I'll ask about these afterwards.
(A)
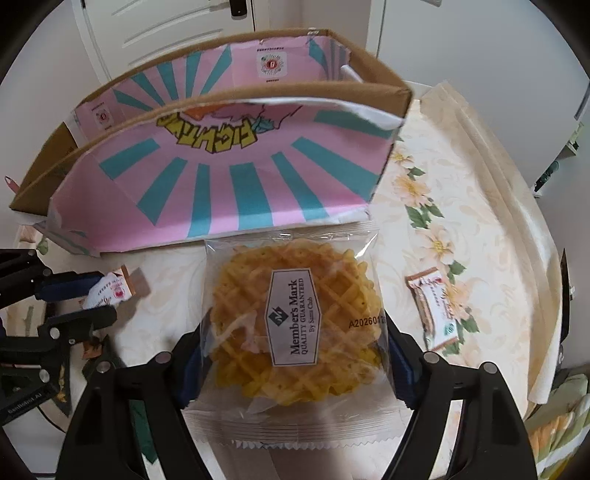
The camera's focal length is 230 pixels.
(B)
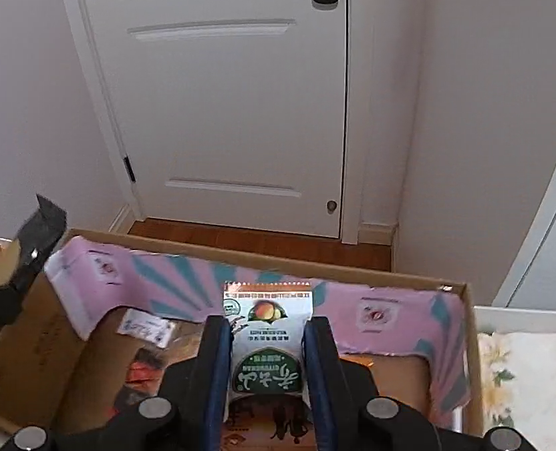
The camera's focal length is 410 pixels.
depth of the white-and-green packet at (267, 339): 11 cm
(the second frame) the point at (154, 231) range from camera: 153 cm
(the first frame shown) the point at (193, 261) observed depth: 15 cm
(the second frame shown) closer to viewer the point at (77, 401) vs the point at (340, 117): the point at (77, 401)
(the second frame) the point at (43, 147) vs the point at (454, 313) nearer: the point at (454, 313)
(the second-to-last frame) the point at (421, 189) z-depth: 17 cm
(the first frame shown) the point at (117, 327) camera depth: 13 cm
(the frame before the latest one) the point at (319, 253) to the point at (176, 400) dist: 9 cm
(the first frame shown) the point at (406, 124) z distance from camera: 22 cm
